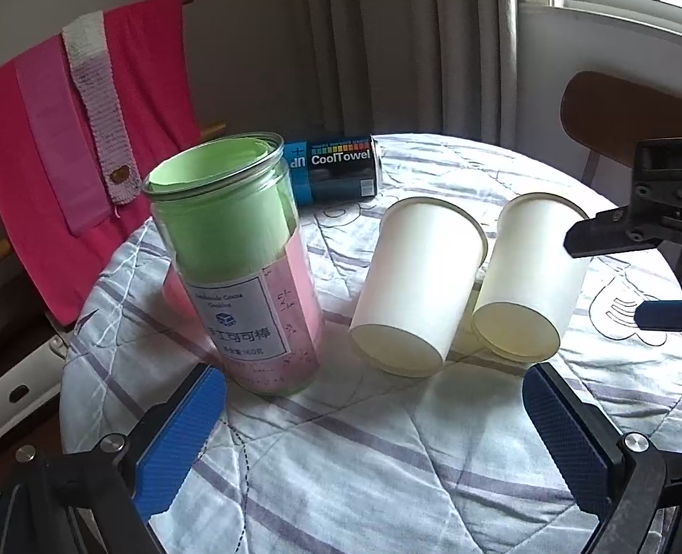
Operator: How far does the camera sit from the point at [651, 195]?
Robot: approx. 0.08 metres
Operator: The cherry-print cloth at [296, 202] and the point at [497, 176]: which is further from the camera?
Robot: not visible
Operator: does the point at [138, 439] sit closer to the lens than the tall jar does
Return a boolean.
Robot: true
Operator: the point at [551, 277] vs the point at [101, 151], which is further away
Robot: the point at [101, 151]
